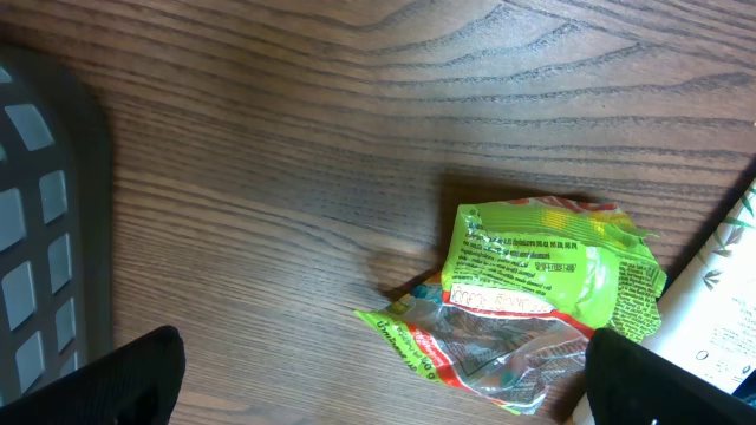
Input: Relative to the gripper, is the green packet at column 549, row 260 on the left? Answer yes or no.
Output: no
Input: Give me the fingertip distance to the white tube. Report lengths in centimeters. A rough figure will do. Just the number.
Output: 21
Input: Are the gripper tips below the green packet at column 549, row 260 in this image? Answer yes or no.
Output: yes
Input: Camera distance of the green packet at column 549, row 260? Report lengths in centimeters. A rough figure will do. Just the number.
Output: 16
